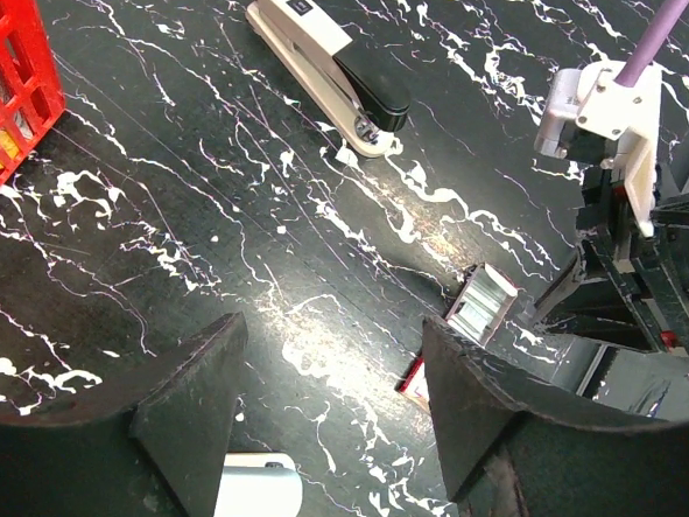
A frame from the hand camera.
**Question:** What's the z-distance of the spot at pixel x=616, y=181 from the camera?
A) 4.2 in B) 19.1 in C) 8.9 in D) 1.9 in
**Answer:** C) 8.9 in

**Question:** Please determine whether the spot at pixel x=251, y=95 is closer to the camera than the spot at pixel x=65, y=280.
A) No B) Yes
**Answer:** A) No

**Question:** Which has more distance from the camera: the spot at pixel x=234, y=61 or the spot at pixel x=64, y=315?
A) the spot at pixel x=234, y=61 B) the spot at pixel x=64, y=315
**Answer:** A) the spot at pixel x=234, y=61

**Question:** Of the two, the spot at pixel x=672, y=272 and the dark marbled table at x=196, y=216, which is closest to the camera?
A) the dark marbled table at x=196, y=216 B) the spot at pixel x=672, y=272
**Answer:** B) the spot at pixel x=672, y=272

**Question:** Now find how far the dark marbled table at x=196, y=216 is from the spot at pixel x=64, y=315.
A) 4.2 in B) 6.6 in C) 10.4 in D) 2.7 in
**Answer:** A) 4.2 in

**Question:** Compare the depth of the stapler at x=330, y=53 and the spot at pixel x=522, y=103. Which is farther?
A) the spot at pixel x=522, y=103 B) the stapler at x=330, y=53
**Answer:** A) the spot at pixel x=522, y=103

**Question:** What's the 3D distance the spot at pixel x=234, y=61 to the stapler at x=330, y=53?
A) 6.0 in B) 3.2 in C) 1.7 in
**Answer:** B) 3.2 in

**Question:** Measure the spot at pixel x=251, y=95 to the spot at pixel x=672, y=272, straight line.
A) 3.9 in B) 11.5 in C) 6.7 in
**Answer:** B) 11.5 in

